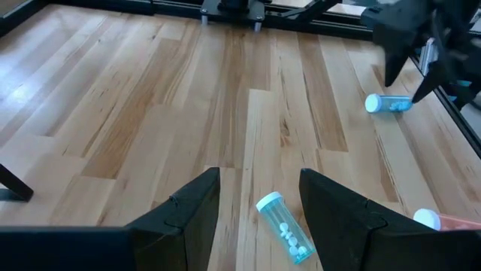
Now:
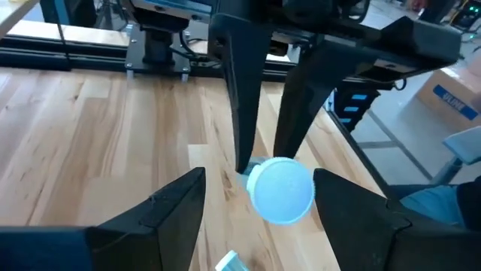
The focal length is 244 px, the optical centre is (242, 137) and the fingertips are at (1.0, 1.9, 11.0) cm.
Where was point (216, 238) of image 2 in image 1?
[262, 177]
